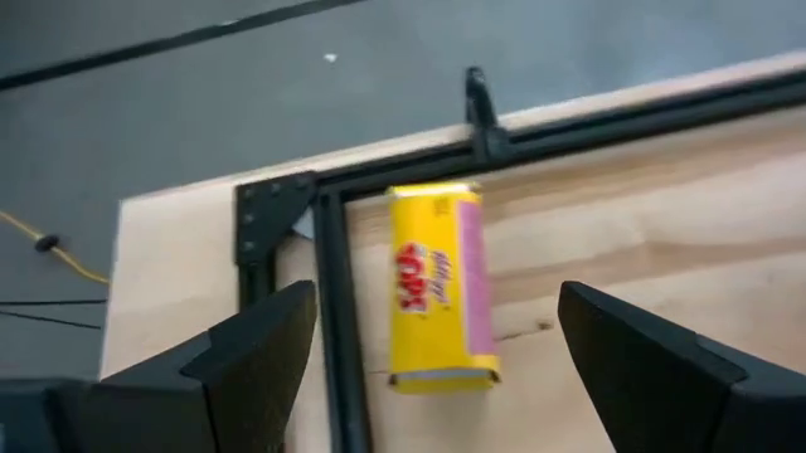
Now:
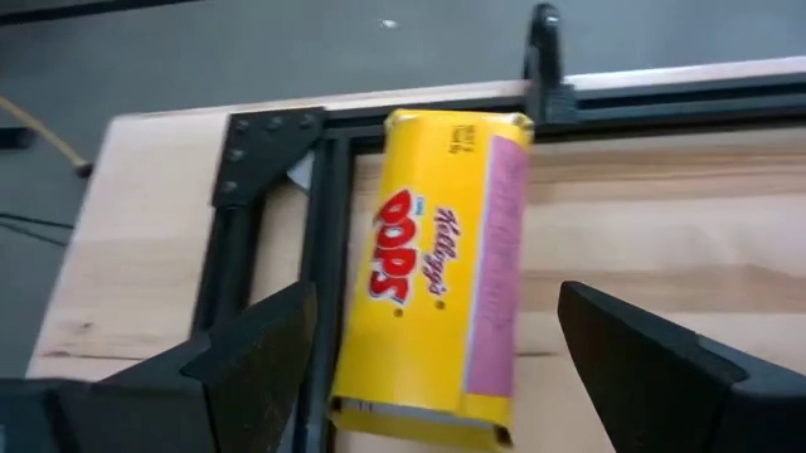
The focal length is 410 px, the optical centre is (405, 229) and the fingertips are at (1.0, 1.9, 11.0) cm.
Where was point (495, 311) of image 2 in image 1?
[478, 307]
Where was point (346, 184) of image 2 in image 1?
[342, 229]
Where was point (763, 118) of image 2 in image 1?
[649, 132]
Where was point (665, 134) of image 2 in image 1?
[580, 152]
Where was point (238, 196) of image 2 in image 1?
[256, 253]
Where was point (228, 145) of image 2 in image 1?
[240, 212]
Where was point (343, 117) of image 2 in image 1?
[330, 176]
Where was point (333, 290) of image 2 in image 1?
[349, 315]
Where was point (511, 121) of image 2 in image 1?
[468, 189]
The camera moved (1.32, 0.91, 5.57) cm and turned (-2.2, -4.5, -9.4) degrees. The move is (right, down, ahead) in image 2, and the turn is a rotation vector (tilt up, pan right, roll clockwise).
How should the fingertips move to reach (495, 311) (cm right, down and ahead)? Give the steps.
Match in image 1: (478, 307)
Lens distortion: small
Corrected for the turn = (478, 307) rotated by (2.2, 4.5, 9.4) degrees = (498, 306)
Shift in y = 306 - 311 = -5 px, too small to triangulate
Depth by eye ≈ 7.7 cm
Right of the camera = (x - centre x) × depth / focal length = (495 - 405) × 7.7 / 410 = 1.7 cm
Down from the camera = (y - centre y) × depth / focal length = (311 - 229) × 7.7 / 410 = 1.5 cm
From the fingertips = (right, down, depth) - fingertips = (1.7, 1.5, 7.7) - (1.0, 1.9, 11.0) = (0.7, -0.4, -3.3) cm
If I closed now, would that point be between the fingertips? maybe
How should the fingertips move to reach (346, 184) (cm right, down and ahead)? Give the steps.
Match in image 1: (342, 229)
Lens distortion: small
Corrected for the turn = (342, 229) rotated by (2.2, 4.5, 9.4) degrees = (377, 206)
Shift in x = 377 - 346 = 31 px
Pixels from centre = 377 - 405 = -28 px
Depth = (focal length × move right - pixels from centre × move ahead) / shift = (410 × 1.32 - (-28) × 5.57) / 31 = (541.2 - (-155.96)) / 31 = 697.16 / 31 = 22.5 cm
Right of the camera = (x - centre x) × depth / focal length = (346 - 405) × 22.5 / 410 = -3.2 cm
Down from the camera = (y - centre y) × depth / focal length = (184 - 229) × 22.5 / 410 = -2.5 cm
From the fingertips = (right, down, depth) - fingertips = (-3.2, -2.5, 22.5) - (1.0, 1.9, 11.0) = (-4.2, -4.4, 11.5) cm
If I closed now, would that point be between the fingertips? no
